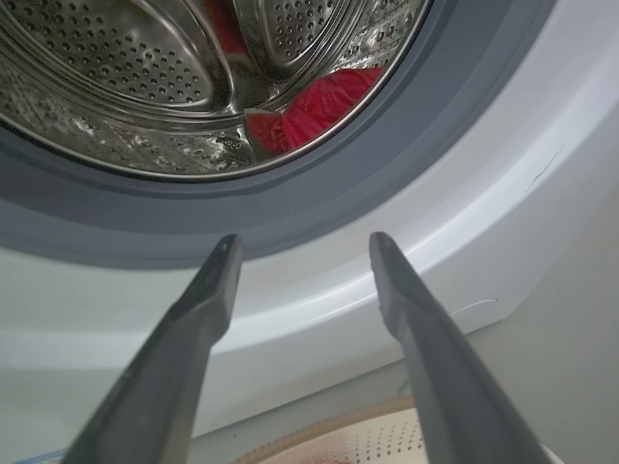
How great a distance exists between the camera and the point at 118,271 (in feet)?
0.671

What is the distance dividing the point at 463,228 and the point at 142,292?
247mm

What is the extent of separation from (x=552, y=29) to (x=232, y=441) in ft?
1.700

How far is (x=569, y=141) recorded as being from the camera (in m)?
0.218

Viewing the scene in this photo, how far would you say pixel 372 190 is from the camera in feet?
0.709

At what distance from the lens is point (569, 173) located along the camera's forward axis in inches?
9.24

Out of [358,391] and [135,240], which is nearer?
[135,240]

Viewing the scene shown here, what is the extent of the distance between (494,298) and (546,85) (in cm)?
27.2

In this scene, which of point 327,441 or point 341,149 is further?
point 327,441

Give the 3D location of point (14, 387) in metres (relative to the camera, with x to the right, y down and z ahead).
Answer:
(-0.213, 0.112, 0.229)

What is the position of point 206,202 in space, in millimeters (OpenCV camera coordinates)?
(-74, -21, 232)

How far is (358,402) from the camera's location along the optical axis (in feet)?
1.450

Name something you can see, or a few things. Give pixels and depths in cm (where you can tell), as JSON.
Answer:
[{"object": "plain red garment", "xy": [321, 107], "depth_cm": 34.6}, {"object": "steel drum", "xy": [156, 68]}]

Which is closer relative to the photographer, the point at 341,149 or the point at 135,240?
the point at 135,240

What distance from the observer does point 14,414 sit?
0.840 feet

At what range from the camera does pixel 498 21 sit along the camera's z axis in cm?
16.8

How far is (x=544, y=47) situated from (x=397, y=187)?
11.5cm

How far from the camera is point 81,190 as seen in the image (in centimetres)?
19.2
